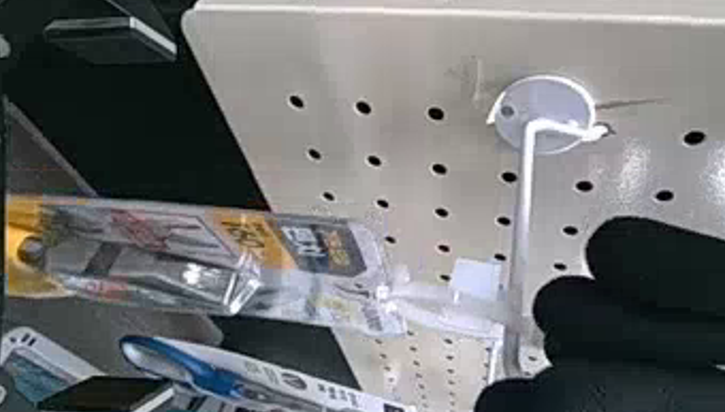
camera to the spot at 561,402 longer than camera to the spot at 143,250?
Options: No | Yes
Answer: No
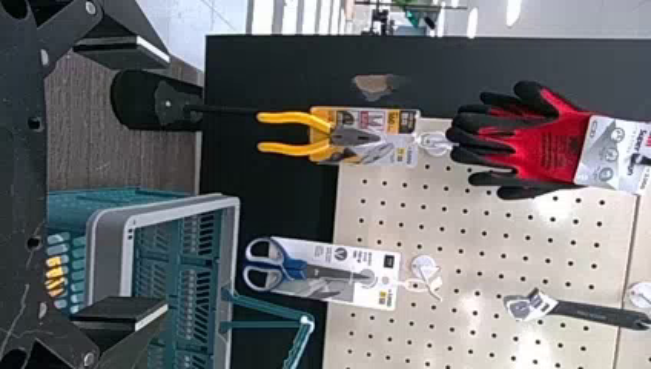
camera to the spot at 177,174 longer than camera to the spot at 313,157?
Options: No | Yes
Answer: Yes
